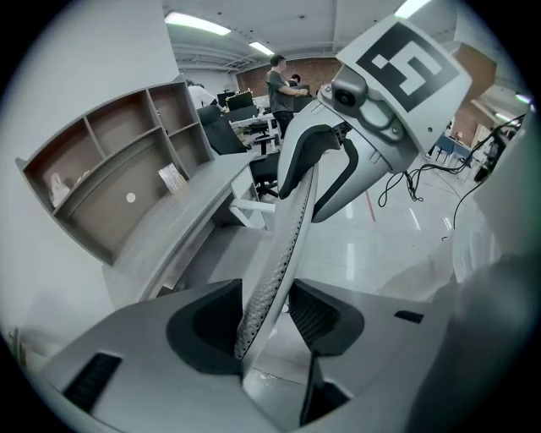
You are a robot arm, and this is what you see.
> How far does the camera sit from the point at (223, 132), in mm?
1112mm.
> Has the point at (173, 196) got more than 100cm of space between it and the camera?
No.
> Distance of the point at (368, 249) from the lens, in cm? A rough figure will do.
90cm.
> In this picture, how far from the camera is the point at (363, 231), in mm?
1027mm.
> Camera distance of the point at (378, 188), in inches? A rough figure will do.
54in.
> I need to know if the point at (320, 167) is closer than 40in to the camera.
No.
